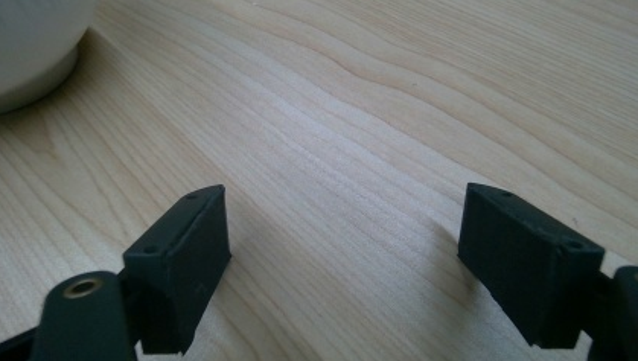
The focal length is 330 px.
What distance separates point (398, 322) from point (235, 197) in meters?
0.068

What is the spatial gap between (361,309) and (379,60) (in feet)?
0.353

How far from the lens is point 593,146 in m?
0.127

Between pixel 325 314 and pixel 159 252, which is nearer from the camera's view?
pixel 159 252

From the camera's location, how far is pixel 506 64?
0.490ft

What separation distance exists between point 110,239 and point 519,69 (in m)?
0.180

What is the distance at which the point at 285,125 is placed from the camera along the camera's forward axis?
5.28 inches

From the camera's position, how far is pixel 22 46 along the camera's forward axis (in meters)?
0.117

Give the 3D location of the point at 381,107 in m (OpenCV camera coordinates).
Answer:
(0.026, -0.030, 0.138)

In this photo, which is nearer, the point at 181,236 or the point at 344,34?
the point at 181,236

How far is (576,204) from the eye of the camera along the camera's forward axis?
0.116 metres

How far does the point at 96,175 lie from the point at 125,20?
91 mm

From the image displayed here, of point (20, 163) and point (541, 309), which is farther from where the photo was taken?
point (20, 163)

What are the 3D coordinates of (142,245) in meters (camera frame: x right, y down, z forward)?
(-0.033, 0.012, 0.062)

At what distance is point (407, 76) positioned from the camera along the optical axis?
145 millimetres

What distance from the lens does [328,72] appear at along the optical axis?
5.80 inches

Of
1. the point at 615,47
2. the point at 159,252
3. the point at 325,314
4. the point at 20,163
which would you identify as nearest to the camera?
the point at 159,252

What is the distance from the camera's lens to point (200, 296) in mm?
74

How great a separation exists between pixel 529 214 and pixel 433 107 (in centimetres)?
7.5

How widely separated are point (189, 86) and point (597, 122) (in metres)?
0.171

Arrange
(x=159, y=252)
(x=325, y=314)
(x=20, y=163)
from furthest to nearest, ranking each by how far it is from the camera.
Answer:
(x=20, y=163) → (x=325, y=314) → (x=159, y=252)

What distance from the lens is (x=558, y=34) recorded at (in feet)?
0.523

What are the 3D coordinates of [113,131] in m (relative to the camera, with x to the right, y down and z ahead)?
(-0.084, -0.020, 0.134)
